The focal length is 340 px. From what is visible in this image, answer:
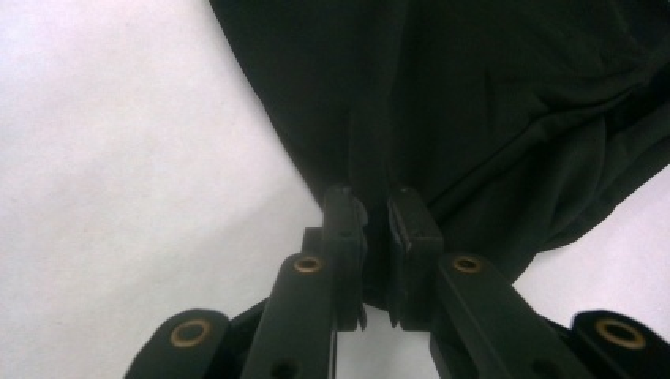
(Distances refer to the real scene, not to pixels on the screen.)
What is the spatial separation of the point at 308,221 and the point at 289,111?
0.036m

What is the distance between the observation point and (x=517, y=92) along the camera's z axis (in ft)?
0.561

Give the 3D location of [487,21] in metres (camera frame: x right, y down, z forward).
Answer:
(0.081, -0.089, 0.181)

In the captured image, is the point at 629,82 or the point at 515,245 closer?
the point at 515,245

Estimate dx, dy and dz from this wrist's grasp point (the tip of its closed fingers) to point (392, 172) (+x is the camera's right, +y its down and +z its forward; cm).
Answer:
(1.1, -1.3, 0.7)

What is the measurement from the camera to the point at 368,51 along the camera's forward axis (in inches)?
5.15

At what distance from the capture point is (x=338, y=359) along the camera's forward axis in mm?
104

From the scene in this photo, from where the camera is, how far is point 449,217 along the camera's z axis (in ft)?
0.413

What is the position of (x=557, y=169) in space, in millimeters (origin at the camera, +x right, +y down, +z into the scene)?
(99, -9, 152)

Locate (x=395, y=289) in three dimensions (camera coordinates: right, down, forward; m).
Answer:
(0.015, 0.025, 0.084)

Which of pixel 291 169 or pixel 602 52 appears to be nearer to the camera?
pixel 291 169

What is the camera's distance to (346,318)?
0.079 meters

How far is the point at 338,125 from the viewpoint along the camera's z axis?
11.2cm

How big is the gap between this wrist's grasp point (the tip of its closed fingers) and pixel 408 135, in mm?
38

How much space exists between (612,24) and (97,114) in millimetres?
253

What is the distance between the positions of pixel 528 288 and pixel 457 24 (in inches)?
5.08

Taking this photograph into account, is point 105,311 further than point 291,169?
No

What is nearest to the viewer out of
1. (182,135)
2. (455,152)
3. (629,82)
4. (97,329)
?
(97,329)

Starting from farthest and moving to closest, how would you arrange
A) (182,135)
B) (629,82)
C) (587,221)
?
(629,82) > (587,221) > (182,135)

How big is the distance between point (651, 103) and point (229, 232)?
0.764ft

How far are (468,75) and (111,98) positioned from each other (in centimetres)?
15.0

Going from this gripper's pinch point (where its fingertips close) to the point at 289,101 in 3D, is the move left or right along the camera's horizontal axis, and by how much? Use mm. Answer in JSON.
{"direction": "left", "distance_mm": 24}

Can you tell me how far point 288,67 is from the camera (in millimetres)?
114

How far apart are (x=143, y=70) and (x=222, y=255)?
2.75 inches

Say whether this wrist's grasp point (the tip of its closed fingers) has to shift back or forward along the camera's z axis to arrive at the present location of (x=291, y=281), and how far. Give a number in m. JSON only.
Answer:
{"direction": "back", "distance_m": 0.047}

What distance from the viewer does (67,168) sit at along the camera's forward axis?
10.0cm

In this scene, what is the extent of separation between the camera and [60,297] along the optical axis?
89 millimetres
